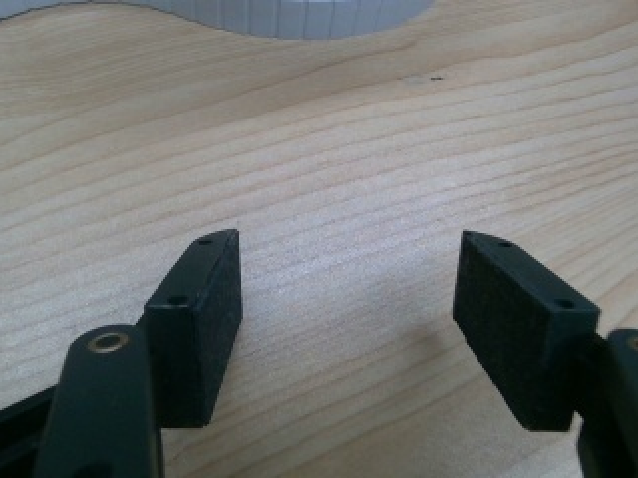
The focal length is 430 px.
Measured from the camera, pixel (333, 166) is 13.5 cm away.
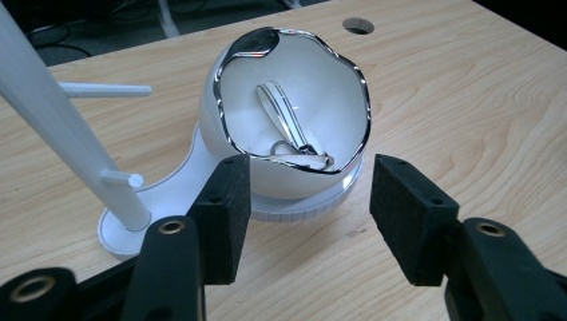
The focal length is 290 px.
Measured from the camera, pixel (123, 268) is 6.4 cm away.
